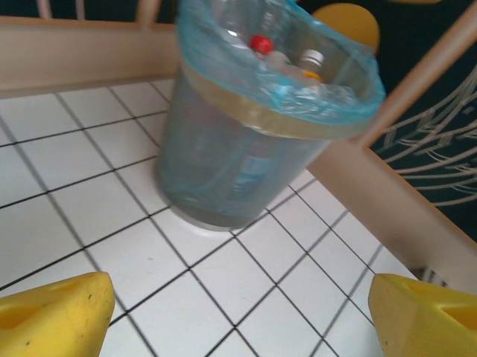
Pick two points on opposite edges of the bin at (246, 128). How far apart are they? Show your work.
Physical size ≈ 22.2 cm
Opposite edges: (171, 103), (362, 130)
Apparent size = √((362 - 171)² + (130 - 103)²) = 193 px
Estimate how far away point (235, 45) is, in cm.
26.7
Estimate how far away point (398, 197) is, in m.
0.648
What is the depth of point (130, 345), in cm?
33.1
